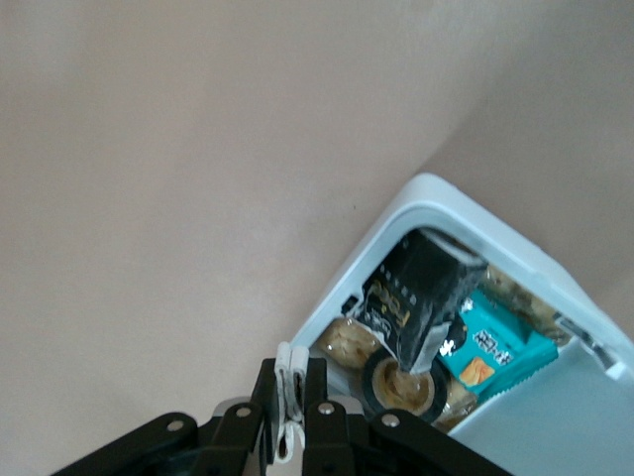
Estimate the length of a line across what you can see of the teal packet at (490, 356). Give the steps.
Physical size ≈ 5.4 cm
Edges: (467, 389), (518, 318)
Size in the image = √((518 − 467)² + (389 − 318)²) = 87 px
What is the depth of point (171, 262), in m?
0.39
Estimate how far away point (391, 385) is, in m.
0.25
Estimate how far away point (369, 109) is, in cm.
29.3
